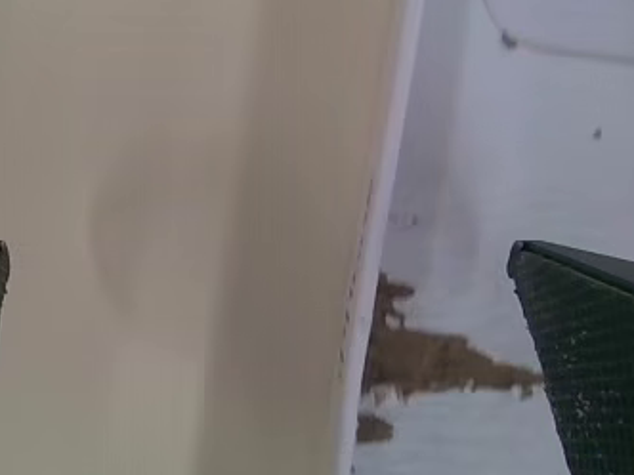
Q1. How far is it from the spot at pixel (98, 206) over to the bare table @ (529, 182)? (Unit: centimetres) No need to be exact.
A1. around 7 centimetres

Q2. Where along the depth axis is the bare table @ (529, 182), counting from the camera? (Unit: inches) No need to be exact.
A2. around 5 inches

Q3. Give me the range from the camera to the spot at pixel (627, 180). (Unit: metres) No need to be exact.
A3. around 0.14 metres

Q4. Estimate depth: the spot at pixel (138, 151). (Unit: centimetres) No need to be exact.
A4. around 13 centimetres

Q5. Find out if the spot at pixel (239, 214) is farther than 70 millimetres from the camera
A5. yes

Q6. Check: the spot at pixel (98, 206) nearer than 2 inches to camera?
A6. no

